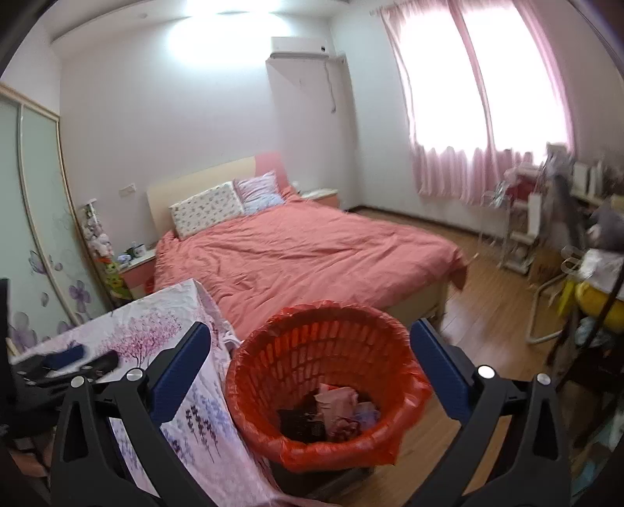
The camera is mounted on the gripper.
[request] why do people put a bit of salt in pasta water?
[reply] it seasons the pasta while it cooks.
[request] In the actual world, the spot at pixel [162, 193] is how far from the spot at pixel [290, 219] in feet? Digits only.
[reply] 4.3
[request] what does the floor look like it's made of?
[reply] wood or wood-look boards
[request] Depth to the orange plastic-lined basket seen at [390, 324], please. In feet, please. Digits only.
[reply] 1.1
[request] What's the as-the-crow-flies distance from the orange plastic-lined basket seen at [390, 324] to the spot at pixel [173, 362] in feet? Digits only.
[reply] 1.1
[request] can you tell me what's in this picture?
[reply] a bedroom with a pink-covered bed, a bright curtained window and a sliding-door wardrobe, seen past a two-jawed gripper held over a lined bin with some trash in it.
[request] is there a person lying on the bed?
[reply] no, nobody's on it
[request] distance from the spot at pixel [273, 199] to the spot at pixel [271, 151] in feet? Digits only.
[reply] 2.1
